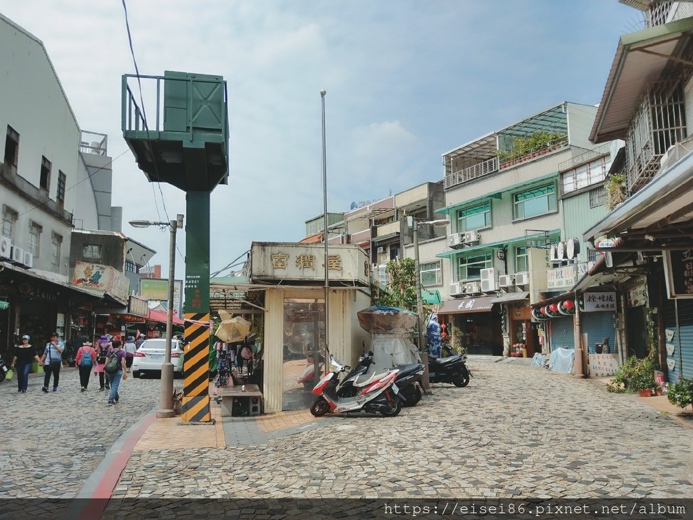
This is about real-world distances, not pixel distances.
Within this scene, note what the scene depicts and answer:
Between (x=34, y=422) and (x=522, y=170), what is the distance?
2654 centimetres

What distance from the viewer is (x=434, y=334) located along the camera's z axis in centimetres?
1655

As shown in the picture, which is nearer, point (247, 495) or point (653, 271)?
point (247, 495)

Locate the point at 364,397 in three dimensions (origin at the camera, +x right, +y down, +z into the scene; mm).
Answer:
(332, 2546, 10383)

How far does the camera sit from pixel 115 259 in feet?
110

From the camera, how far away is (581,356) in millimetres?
17828

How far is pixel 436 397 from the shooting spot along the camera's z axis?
42.0ft

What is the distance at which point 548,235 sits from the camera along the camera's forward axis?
2839 cm

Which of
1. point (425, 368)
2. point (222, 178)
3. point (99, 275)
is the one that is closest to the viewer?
point (222, 178)

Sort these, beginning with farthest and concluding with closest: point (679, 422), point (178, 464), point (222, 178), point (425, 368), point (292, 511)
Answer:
point (425, 368), point (222, 178), point (679, 422), point (178, 464), point (292, 511)

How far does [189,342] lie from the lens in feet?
34.9

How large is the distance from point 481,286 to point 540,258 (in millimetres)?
5171

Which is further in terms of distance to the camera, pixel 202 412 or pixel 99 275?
pixel 99 275

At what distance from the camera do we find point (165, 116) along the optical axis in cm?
1038

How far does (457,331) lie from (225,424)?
24.6 metres

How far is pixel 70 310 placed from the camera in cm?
2681

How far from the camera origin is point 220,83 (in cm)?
1076

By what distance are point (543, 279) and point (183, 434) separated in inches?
865

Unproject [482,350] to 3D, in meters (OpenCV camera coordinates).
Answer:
(8.13, 5.38, 33.47)

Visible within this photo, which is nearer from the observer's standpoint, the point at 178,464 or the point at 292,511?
the point at 292,511

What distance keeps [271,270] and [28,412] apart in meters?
5.76

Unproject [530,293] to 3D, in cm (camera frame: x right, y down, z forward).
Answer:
(898, 163, 2736)

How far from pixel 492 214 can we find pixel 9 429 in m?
27.6
